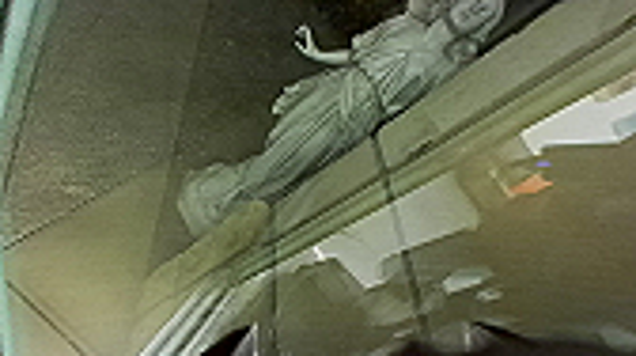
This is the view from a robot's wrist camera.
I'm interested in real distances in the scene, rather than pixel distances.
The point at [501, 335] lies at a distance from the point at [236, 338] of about 0.085 m.
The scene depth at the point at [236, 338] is 0.117 m.
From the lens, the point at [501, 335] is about 0.105 m away.
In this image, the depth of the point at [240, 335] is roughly 0.119 m.
